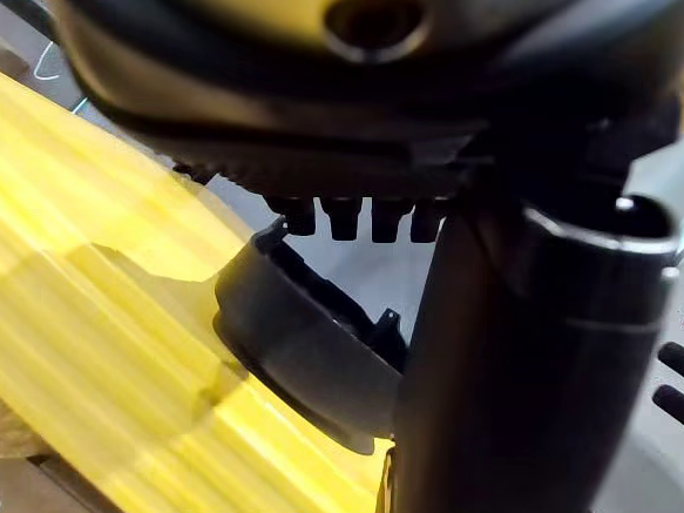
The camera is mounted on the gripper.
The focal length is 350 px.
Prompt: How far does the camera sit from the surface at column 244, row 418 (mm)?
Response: 117 millimetres

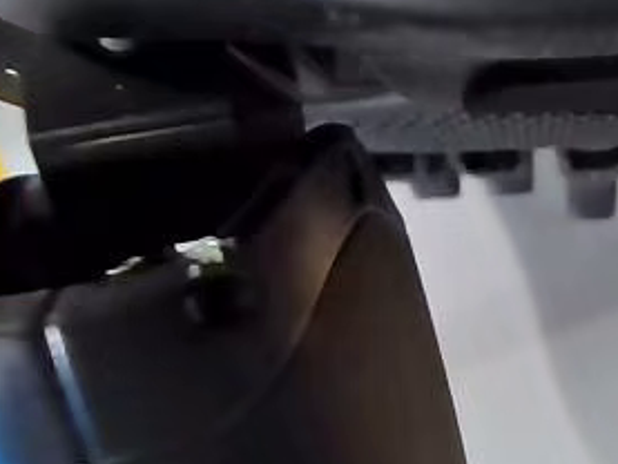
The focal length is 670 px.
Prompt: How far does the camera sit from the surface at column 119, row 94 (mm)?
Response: 81 millimetres

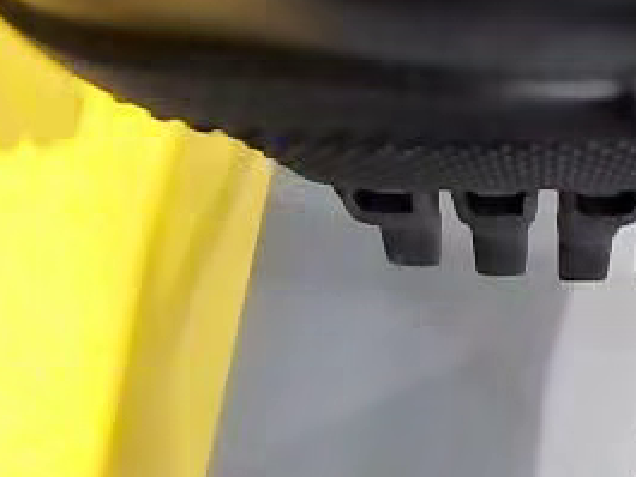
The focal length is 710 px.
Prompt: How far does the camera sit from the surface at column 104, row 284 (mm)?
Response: 352 millimetres

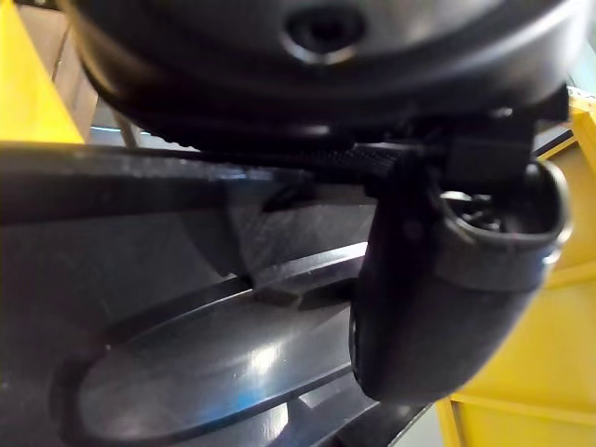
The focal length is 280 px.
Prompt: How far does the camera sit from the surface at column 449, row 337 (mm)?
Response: 63 millimetres

